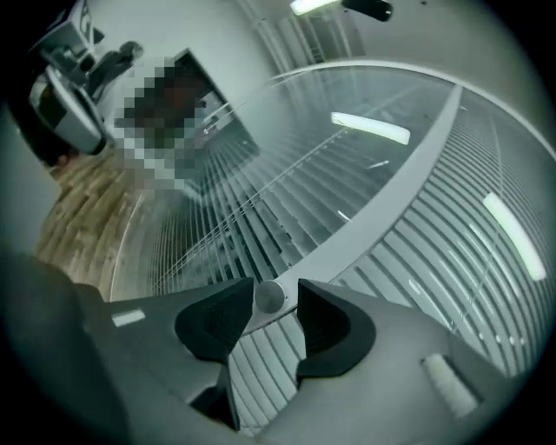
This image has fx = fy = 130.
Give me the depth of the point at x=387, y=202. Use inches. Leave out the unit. 4.4
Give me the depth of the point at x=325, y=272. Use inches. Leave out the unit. 4.3
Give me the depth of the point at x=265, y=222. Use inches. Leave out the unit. 7.7
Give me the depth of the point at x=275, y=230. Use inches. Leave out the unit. 7.1
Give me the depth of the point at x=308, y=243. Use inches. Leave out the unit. 5.9
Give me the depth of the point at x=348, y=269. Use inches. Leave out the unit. 4.3
